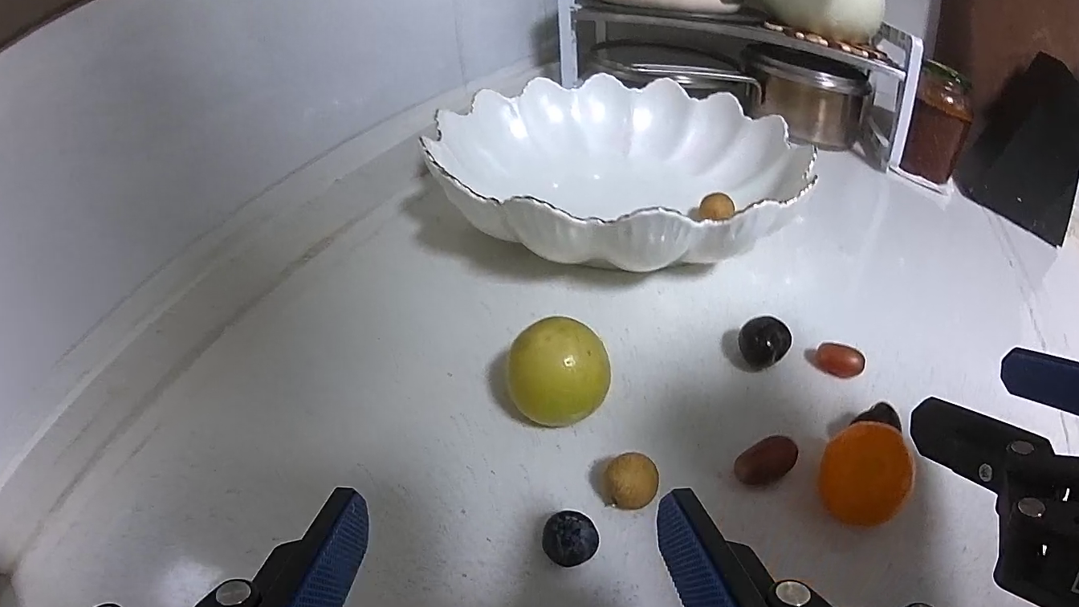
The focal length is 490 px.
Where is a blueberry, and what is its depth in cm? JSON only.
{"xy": [571, 538], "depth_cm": 17.5}
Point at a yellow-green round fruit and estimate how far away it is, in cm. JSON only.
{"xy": [559, 381], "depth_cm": 20.3}
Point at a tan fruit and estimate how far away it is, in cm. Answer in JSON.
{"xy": [631, 480], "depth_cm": 18.4}
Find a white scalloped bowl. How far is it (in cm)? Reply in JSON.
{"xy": [623, 239], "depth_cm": 23.8}
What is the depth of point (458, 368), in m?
0.258
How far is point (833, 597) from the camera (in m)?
0.152
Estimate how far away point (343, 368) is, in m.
0.265
